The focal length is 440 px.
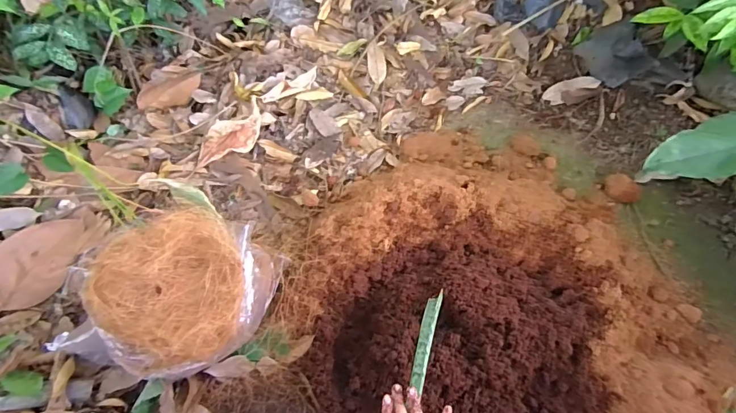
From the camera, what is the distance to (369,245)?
2.735ft

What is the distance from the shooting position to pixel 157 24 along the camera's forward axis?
1020 mm

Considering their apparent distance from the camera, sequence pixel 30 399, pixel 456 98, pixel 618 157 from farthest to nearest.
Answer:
pixel 456 98, pixel 618 157, pixel 30 399

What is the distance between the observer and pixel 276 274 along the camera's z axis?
2.776ft

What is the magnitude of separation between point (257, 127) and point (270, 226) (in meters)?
0.24

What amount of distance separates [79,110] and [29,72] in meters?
0.11

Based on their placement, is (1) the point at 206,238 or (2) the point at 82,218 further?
(2) the point at 82,218

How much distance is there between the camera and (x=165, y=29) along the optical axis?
1026 mm

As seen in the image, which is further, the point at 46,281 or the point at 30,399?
the point at 46,281

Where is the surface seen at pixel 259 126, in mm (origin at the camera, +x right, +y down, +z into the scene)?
(-249, -183, 1014)

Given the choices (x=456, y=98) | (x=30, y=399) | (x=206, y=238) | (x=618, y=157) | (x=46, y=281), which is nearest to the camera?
(x=206, y=238)

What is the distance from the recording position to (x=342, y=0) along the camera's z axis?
3.929ft

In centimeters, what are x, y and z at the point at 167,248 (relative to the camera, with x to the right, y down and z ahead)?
(-29.4, 6.2, 64.9)

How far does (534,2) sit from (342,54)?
0.49 meters

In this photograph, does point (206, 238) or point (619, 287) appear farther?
point (619, 287)

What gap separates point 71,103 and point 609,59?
1209mm

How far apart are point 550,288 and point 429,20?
0.77 meters

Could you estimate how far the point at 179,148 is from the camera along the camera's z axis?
1.00 meters

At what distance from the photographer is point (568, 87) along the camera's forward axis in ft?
3.39

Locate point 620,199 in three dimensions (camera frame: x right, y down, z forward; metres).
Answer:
(0.519, -0.015, 0.910)

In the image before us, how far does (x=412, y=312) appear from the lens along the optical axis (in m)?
0.77

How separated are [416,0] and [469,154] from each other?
494 mm

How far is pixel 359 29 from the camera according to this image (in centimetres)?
115.2
